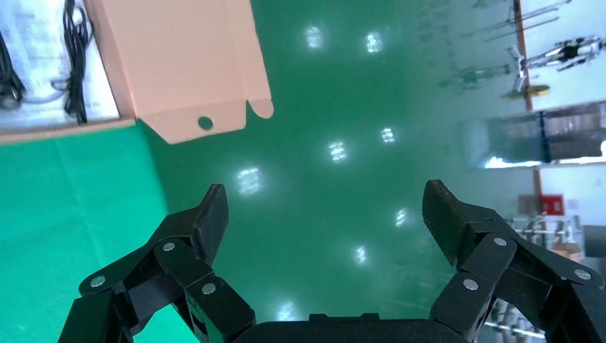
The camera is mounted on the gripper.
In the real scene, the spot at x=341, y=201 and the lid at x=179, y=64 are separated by 0.502 meters, point to point.
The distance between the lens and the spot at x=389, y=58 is 1.011 meters.
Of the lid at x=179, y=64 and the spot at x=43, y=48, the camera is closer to the spot at x=43, y=48.
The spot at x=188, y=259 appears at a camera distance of 0.095 meters.
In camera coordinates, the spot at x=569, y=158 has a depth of 3.665 meters.
